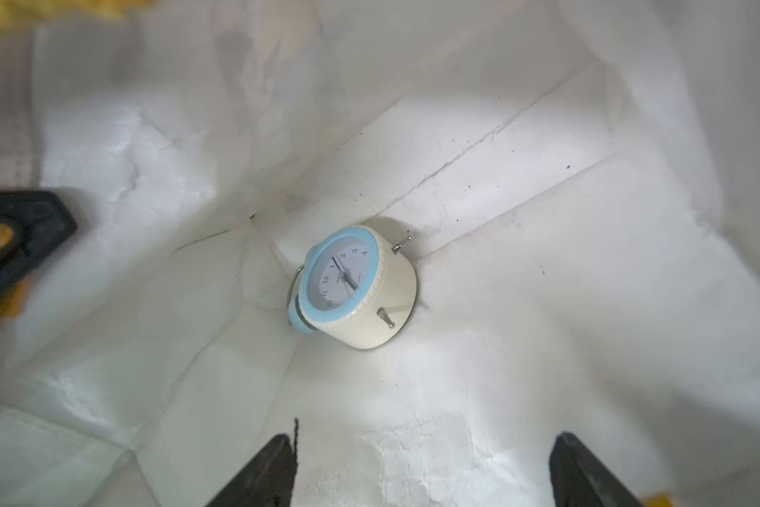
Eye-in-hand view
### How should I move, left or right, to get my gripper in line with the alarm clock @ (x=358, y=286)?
Pretty sure it's left.

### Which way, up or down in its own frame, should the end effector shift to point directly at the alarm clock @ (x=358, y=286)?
Move the gripper down.

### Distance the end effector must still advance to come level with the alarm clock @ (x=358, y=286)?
Approximately 5.8in.

